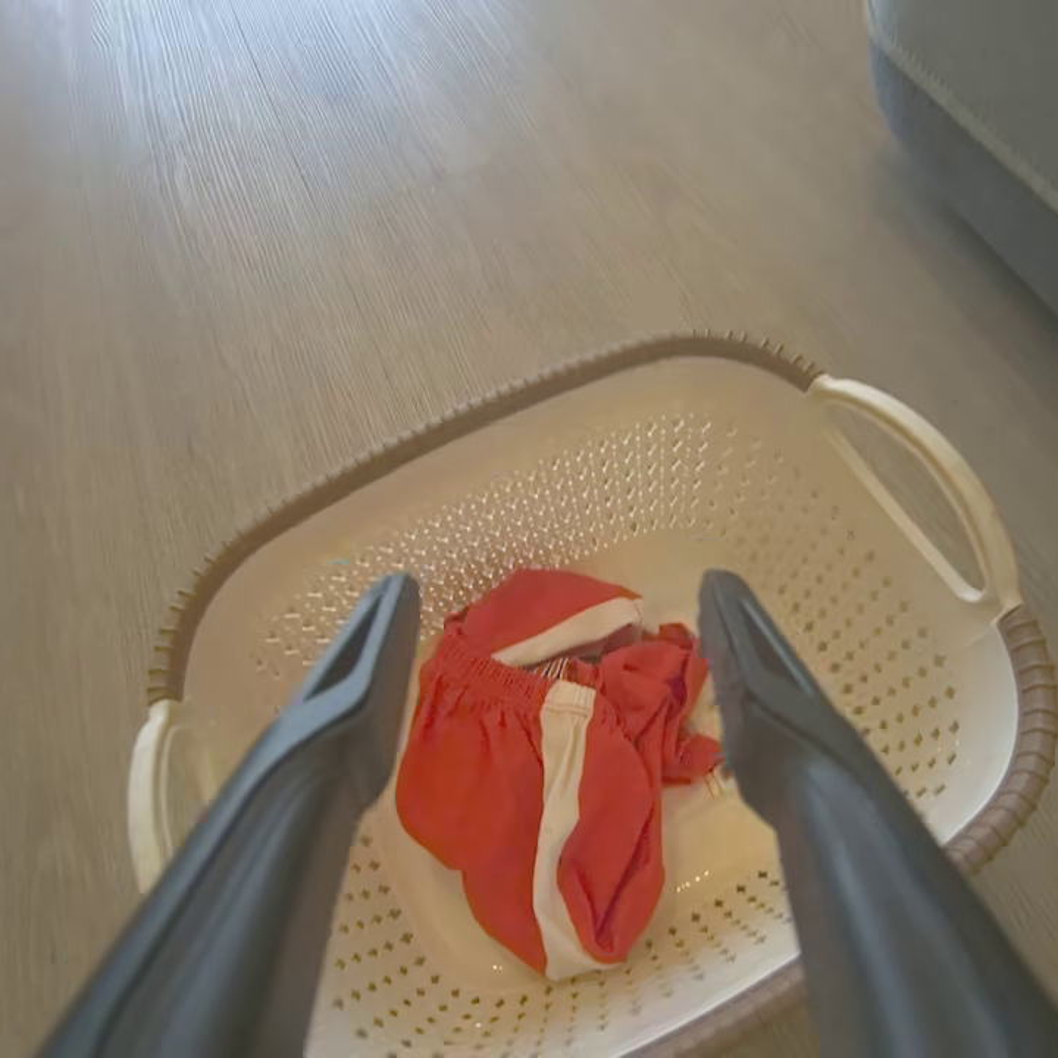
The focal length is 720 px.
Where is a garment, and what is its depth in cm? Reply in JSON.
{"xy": [542, 758], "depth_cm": 31.7}
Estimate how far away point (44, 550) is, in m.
0.474
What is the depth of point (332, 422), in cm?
49.4
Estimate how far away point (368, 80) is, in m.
0.663
